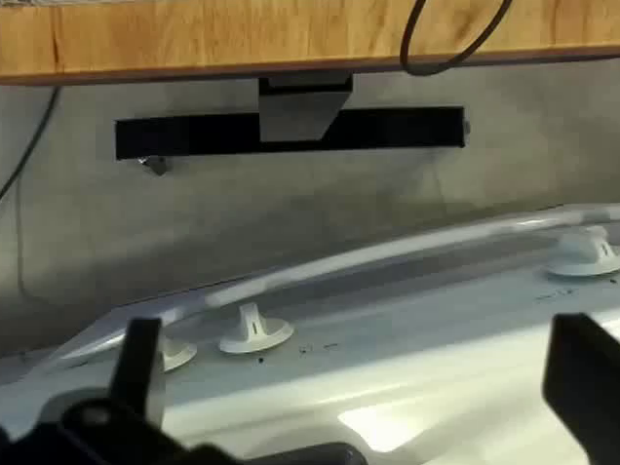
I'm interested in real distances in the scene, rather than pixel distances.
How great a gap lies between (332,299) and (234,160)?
2.488 feet

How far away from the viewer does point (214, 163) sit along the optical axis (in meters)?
1.369

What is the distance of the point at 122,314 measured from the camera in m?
0.954

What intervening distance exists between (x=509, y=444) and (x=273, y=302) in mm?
296

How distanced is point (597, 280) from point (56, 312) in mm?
1074

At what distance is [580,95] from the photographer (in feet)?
4.642

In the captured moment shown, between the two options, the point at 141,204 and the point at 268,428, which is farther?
the point at 141,204

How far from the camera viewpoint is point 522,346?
476 mm

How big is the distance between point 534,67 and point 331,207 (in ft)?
1.499

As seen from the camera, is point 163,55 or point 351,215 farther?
point 351,215

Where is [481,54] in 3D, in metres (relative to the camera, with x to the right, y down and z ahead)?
(0.114, -0.121, 0.507)

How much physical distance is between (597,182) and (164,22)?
3.663ft

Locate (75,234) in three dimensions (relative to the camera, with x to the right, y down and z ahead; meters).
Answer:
(-0.457, 0.004, 1.351)

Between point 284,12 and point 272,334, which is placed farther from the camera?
point 272,334

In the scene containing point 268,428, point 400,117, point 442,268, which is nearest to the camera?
point 268,428

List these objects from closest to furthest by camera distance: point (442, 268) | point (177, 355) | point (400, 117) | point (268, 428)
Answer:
1. point (268, 428)
2. point (177, 355)
3. point (442, 268)
4. point (400, 117)

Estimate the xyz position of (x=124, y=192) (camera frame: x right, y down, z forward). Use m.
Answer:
(-0.361, -0.078, 1.357)

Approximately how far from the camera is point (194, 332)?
23.36 inches

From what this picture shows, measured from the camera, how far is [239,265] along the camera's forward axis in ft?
4.478

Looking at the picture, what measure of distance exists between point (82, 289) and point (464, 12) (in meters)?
1.044

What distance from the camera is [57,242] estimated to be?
1.348m

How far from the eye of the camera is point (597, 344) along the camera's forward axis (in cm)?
14.8

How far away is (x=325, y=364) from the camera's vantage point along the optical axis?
0.485 m
